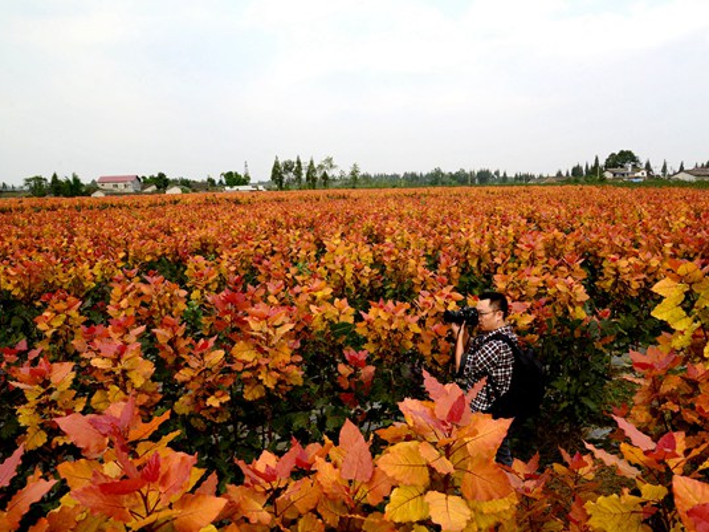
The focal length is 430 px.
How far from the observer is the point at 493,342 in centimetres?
327

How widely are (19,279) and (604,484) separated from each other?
763cm

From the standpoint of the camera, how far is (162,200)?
120 ft

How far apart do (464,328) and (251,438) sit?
1946 millimetres

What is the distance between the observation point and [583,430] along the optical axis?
13.8 feet

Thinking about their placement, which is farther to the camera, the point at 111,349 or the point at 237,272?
the point at 237,272

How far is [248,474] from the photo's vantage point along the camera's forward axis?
4.06 ft

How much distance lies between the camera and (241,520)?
1.38 m

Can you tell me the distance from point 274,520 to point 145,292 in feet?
12.1

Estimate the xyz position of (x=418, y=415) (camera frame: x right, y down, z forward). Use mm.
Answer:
(167, 392, 1123)

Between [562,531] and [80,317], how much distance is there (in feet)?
13.4

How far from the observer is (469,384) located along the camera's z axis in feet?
11.2

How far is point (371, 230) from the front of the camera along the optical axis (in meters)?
12.2

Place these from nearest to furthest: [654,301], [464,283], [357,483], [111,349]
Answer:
[357,483]
[111,349]
[654,301]
[464,283]

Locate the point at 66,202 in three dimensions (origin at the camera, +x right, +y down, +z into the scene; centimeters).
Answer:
(-2292, -508, 3490)

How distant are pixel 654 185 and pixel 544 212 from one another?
45.9 metres

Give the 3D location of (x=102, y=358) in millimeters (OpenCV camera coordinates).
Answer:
(-1520, 561, 2639)

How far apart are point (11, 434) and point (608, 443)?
15.9 ft

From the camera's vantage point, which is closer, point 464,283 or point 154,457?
point 154,457

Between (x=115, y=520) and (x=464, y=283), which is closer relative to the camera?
(x=115, y=520)

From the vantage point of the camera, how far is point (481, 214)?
15.1m

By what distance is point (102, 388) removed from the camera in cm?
282

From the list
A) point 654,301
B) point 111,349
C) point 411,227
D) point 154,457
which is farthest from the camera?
point 411,227
